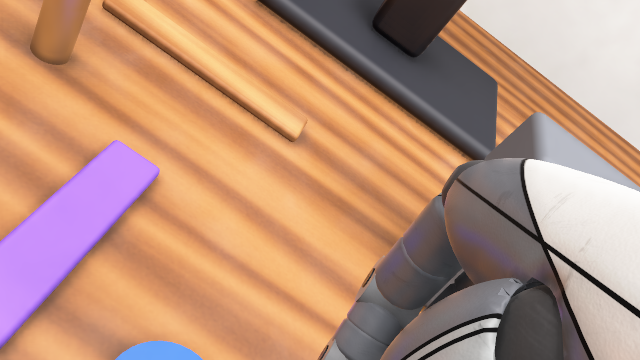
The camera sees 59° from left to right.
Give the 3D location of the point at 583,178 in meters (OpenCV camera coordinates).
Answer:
(0.047, 0.000, 0.102)

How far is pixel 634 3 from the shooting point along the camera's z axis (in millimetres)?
1735

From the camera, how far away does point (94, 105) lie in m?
0.327

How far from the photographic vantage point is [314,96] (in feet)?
1.519

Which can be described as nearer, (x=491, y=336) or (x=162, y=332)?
(x=491, y=336)

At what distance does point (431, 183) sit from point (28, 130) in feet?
1.003

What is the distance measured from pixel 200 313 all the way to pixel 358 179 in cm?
18.1

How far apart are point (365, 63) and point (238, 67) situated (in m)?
0.135

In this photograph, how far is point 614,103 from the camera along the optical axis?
191.5cm

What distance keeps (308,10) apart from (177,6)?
12.5 cm

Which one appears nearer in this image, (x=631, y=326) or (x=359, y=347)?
(x=631, y=326)

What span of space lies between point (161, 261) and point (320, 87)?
24.0 cm

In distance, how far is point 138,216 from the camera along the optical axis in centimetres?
29.4

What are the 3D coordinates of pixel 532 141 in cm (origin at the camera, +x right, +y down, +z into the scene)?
(11.6, -2.1, 31.1)

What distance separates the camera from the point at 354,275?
35.4 cm

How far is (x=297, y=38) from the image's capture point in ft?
1.673

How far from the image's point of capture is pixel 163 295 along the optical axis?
273 millimetres

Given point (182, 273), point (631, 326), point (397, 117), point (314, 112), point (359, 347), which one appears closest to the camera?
point (631, 326)

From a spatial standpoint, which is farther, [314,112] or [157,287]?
[314,112]

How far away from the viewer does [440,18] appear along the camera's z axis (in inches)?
20.97

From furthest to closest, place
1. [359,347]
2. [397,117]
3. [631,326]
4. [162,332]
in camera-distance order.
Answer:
[397,117] > [162,332] > [359,347] > [631,326]

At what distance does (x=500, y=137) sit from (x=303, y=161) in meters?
0.302

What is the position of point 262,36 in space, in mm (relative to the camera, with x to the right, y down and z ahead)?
(-48, -120, 479)
